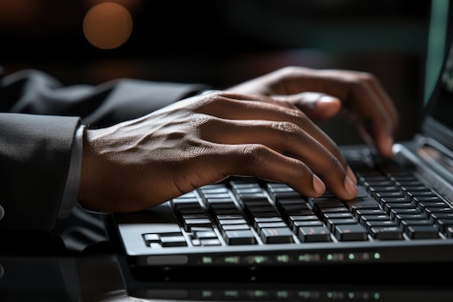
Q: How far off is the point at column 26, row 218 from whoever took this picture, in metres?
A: 0.804 m
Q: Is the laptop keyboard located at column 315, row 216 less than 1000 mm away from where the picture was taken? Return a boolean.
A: true
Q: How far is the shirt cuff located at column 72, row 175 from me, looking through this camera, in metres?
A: 0.812 m
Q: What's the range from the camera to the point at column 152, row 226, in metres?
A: 0.776 m
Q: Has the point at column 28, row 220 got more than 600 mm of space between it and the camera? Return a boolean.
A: true
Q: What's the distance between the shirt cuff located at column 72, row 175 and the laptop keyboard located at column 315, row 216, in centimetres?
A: 16.4 cm
